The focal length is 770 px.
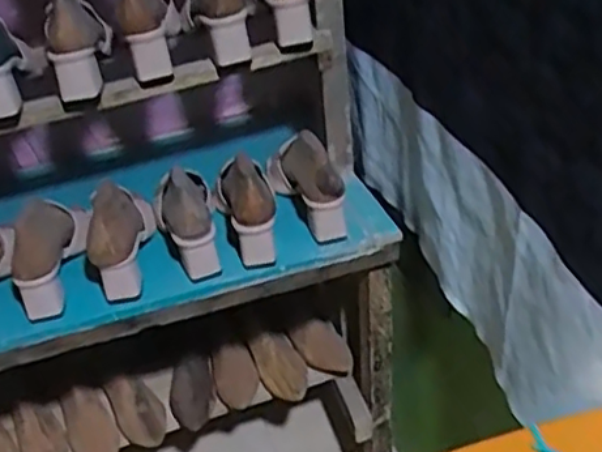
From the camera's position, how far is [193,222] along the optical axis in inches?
40.70

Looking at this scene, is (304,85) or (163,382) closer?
(304,85)

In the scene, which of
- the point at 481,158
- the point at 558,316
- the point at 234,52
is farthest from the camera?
the point at 234,52

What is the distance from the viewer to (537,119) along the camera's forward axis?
0.715m

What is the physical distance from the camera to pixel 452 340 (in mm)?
1244

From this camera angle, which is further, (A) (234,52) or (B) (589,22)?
(A) (234,52)

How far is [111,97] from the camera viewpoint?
39.82 inches

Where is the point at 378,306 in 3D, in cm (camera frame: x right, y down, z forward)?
(11.9, 12.4, 119.1)

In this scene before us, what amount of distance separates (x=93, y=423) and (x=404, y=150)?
0.681m

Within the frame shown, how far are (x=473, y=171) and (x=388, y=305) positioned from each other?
37.0cm

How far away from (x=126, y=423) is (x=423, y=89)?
728 millimetres

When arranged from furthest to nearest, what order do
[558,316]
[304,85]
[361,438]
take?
[361,438] > [304,85] > [558,316]

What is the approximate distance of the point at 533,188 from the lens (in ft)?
2.393

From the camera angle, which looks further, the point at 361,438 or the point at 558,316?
the point at 361,438

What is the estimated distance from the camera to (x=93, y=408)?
50.57 inches

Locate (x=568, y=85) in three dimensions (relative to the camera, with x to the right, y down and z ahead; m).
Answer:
(0.226, -0.119, 0.656)

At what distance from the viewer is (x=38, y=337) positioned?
0.941 metres

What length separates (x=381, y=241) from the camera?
43.57 inches

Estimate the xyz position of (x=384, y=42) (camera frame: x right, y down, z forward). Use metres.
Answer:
(0.122, -0.269, 1.128)

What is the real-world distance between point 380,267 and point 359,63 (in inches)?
12.93

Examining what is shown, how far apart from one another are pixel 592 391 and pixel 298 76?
640mm

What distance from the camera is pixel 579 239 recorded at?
0.660 meters

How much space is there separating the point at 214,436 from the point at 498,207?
928 mm
